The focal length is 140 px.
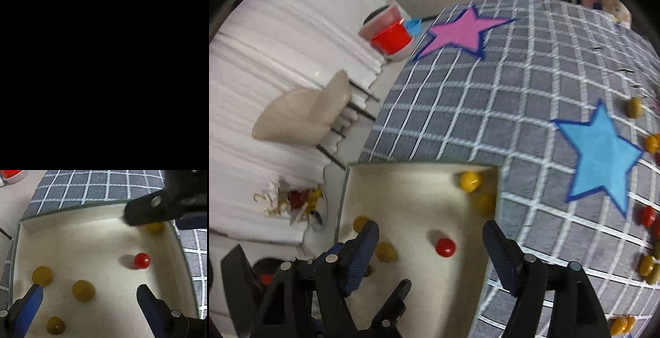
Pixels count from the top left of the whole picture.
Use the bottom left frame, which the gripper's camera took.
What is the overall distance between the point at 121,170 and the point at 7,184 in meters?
1.591

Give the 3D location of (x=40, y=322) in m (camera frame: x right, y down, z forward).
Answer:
(-0.077, 0.088, 0.142)

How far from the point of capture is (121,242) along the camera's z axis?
0.184 metres

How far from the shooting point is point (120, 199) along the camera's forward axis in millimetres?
221

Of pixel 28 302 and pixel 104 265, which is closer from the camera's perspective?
pixel 28 302

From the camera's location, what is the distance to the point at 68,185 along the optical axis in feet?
0.791

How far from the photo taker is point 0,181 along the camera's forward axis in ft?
3.487

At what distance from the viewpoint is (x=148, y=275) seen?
0.541ft

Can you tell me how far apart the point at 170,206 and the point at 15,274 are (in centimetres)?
17.6

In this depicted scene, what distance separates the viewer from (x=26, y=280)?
16.3 cm

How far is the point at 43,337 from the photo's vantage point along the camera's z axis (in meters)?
0.134

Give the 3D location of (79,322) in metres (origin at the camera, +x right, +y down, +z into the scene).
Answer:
(-0.026, 0.080, 0.144)

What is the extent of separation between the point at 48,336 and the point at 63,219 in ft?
0.523

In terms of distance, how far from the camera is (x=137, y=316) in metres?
0.145

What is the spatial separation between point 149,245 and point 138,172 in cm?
18.0

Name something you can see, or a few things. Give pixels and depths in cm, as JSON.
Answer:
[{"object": "cream-lined tray", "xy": [174, 239], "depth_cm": 15.3}, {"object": "yellow-green fruit", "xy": [83, 290], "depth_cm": 14.1}, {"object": "red cherry tomato", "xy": [142, 260], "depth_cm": 15.5}]

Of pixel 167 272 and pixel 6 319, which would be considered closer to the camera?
pixel 6 319

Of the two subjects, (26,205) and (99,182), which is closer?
(99,182)
